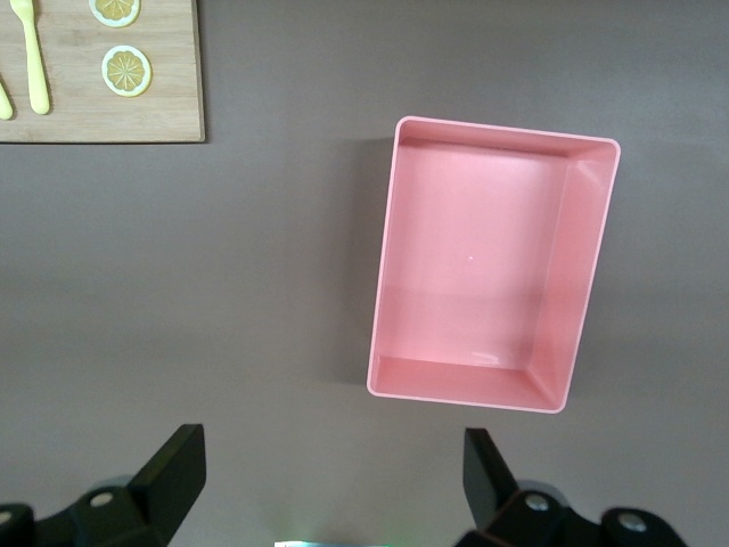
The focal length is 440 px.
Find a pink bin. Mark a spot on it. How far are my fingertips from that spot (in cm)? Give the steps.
Where the fingertips would meet: pixel (338, 435), depth ≈ 16.4 cm
Pink bin: pixel (490, 262), depth ≈ 59.6 cm
Ahead = object depth - fingertip depth = 59.6 - 16.4 = 43.2 cm
Right of the fingertips ≈ 17.7 cm
Down from the fingertips ≈ -7.7 cm
Straight-line distance = sqrt(ahead^2 + right^2 + down^2) = sqrt(43.2^2 + 17.7^2 + (-7.7)^2) = 47.3 cm
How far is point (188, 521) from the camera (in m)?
0.687
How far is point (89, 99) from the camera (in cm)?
54.7
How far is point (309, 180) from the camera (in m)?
0.579
